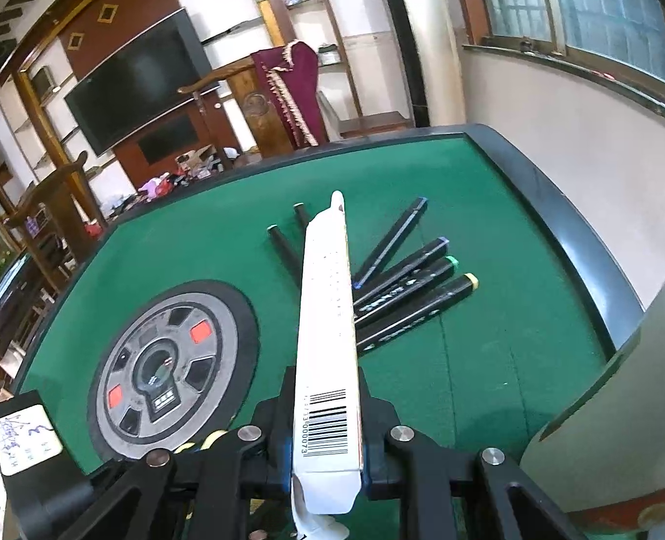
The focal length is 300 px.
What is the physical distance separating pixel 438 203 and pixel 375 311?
177 mm

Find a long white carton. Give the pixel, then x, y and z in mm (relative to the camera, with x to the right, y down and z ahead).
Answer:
[327, 312], at (-2, 14, 99)

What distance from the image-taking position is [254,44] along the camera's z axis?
155.5 cm

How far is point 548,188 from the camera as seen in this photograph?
0.295 metres

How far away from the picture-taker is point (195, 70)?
5.026 feet

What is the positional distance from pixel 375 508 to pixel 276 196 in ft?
1.355

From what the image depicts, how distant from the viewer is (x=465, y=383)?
17.6 centimetres

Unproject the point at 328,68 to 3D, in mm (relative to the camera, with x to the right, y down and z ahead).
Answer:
(-12, -1342, 1669)

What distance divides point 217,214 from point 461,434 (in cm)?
44.4

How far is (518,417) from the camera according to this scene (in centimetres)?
14.7

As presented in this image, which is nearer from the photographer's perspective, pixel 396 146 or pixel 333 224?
pixel 333 224

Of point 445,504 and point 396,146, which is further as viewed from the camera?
point 396,146

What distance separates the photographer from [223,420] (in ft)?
0.646

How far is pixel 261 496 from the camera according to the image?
60 millimetres

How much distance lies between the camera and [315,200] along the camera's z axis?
397 mm

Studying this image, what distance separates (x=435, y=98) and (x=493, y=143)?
1.342 metres

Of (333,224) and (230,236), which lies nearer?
(333,224)

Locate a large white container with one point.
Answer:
(642, 376)

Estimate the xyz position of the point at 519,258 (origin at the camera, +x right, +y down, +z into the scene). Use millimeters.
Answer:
(173, -15, 240)
